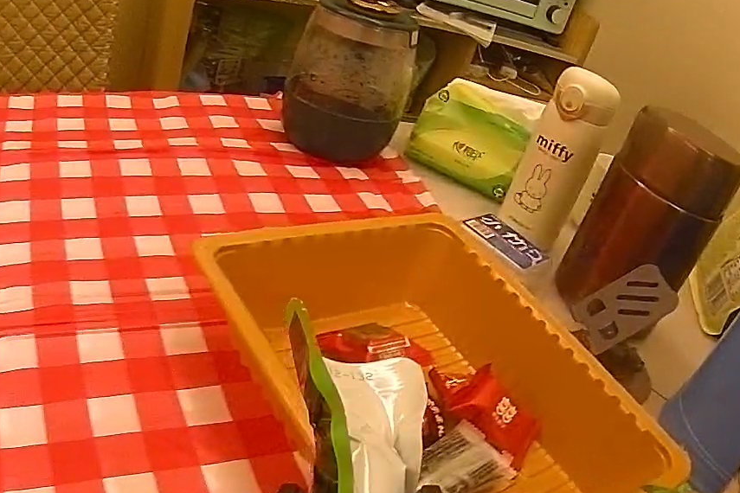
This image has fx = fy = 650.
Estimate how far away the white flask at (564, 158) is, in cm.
61.2
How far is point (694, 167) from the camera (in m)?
0.47
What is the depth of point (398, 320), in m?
0.48
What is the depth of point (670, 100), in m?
1.14
